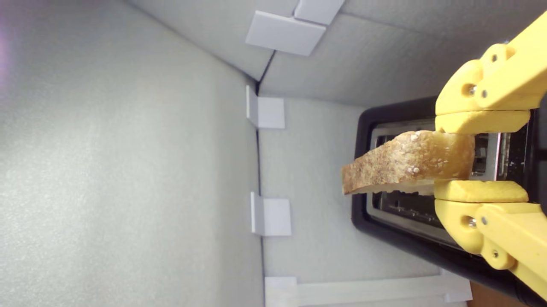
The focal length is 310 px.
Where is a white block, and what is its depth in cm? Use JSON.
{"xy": [282, 33], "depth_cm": 56.2}
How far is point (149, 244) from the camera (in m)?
0.385
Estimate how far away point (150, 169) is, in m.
0.423
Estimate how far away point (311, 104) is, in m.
0.774
